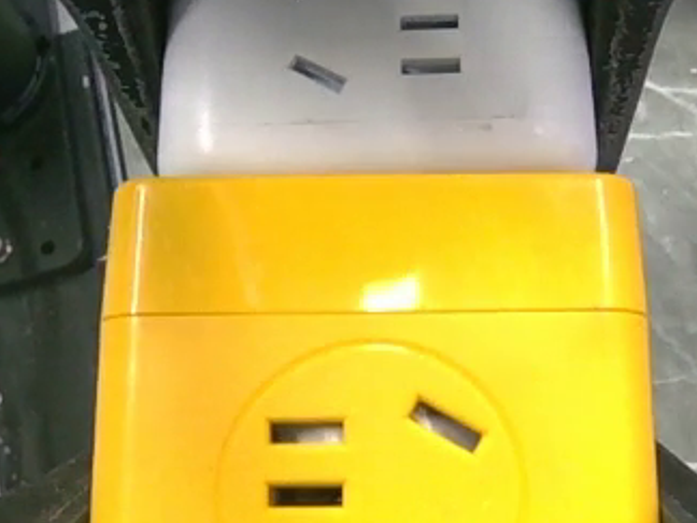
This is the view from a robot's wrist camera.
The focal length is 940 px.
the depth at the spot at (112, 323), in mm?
The estimated depth of the spot at (112, 323) from the camera is 102 millimetres.
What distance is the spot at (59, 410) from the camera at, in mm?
The picture puts the spot at (59, 410) at a depth of 379 millimetres.
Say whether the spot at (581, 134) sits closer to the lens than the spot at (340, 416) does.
No.
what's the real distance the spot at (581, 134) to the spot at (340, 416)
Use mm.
The real-world distance between the spot at (581, 134) and the spot at (340, 416) is approximately 48 millimetres.
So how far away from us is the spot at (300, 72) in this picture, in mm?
From the viewpoint of this photo, the spot at (300, 72) is 121 millimetres away.
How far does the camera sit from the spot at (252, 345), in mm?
The camera is separated from the spot at (252, 345) by 99 millimetres.
